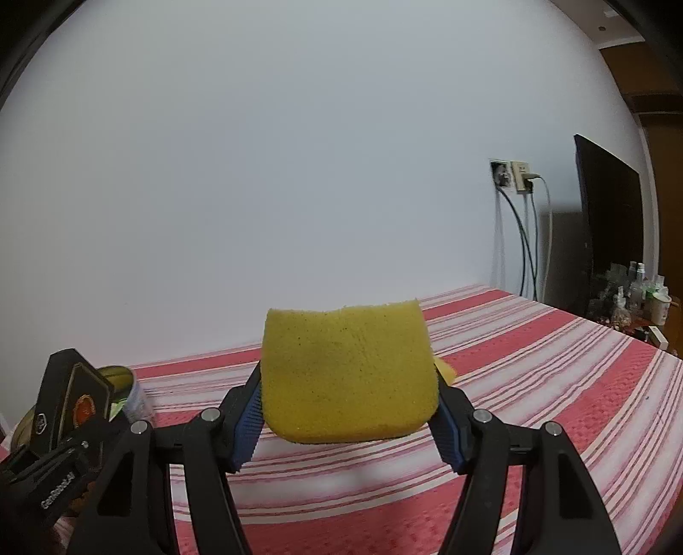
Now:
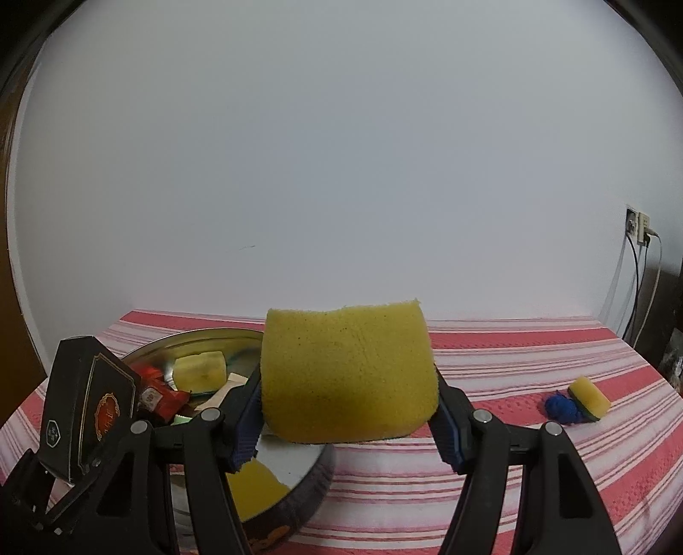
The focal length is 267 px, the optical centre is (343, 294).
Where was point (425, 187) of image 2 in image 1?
[239, 218]
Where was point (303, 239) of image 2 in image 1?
[159, 289]
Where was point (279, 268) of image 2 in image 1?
[149, 317]
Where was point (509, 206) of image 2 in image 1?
[326, 208]
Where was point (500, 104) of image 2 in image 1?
[299, 117]
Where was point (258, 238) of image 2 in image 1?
[130, 296]
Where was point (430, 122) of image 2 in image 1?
[234, 160]
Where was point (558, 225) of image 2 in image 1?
[392, 208]
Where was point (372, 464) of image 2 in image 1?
hidden
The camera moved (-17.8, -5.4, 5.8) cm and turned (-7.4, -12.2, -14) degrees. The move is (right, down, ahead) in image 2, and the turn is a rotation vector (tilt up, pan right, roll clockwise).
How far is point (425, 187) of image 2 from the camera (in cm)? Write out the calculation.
Match in image 1: (239, 218)
Lens distortion: too large to triangulate
Depth by eye: about 38.3 cm
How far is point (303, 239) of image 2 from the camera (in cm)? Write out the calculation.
Match in image 1: (159, 289)
Lens distortion: too large to triangulate
Depth by eye: about 42.9 cm
